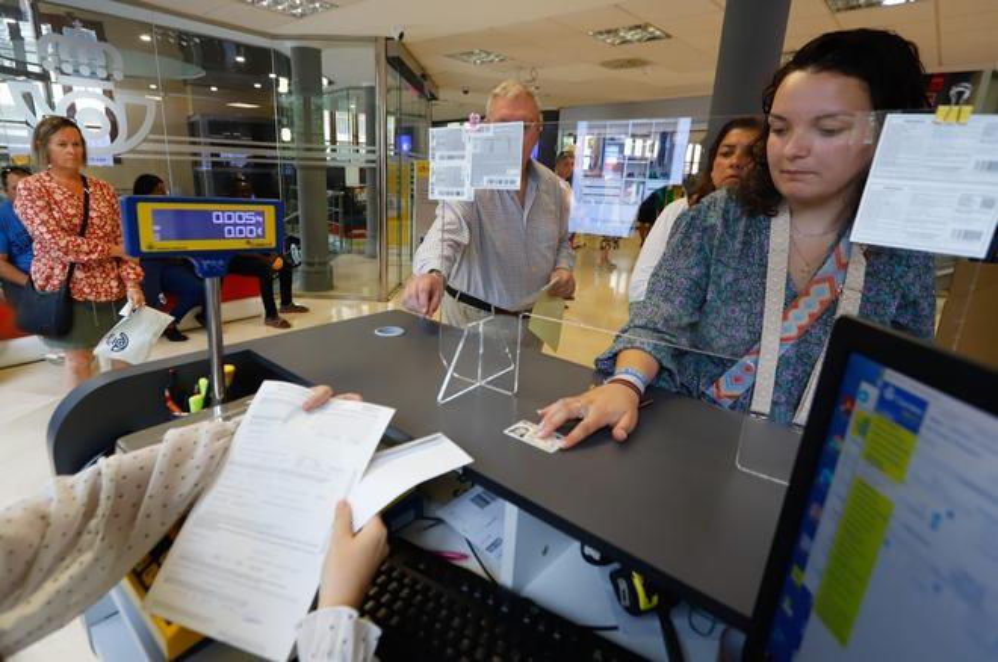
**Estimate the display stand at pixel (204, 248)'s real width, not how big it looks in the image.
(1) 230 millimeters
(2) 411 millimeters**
1

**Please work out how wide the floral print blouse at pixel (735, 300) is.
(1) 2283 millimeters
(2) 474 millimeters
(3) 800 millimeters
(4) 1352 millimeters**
2

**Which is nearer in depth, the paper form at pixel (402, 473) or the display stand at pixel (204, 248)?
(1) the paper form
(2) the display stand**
1

